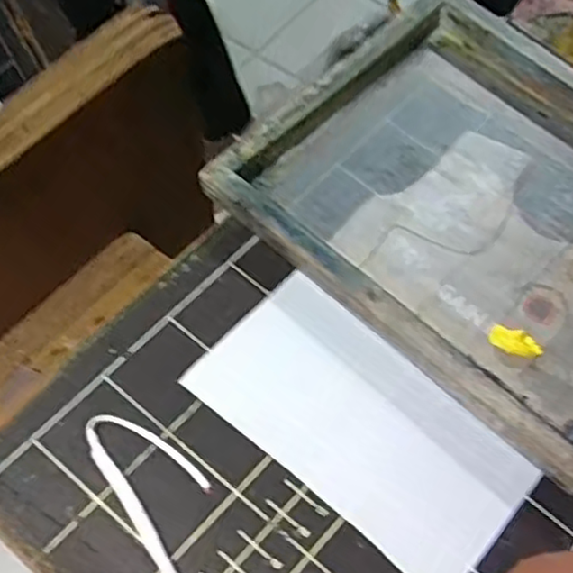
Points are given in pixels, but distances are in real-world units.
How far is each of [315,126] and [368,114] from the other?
0.246 ft

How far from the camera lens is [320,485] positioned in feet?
2.245

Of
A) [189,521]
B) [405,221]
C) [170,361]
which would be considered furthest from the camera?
[405,221]

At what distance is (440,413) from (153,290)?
0.360 metres

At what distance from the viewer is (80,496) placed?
674mm

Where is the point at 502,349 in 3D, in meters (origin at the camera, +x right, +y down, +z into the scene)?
(0.248, 0.074, 0.761)

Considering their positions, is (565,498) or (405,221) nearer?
(565,498)

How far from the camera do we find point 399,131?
0.943m

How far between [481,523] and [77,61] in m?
0.755

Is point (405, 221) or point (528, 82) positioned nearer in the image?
point (405, 221)

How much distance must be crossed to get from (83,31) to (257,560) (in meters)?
0.990

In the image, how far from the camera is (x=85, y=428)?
71.2 centimetres

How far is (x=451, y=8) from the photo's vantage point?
1000 millimetres

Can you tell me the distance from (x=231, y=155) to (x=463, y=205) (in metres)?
0.293

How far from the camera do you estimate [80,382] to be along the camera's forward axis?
739 millimetres

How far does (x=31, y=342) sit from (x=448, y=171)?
63.6 centimetres

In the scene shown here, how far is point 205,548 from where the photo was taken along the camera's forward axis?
645mm

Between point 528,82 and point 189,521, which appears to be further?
point 528,82

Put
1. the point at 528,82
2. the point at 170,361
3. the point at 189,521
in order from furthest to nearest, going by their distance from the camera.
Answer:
the point at 528,82 → the point at 170,361 → the point at 189,521

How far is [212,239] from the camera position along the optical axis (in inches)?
32.71

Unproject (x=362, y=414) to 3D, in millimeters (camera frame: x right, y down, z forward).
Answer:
(85, 143, 727)

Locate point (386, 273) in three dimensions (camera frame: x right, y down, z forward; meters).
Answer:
(0.121, -0.011, 0.818)

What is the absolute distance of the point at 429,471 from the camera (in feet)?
2.256
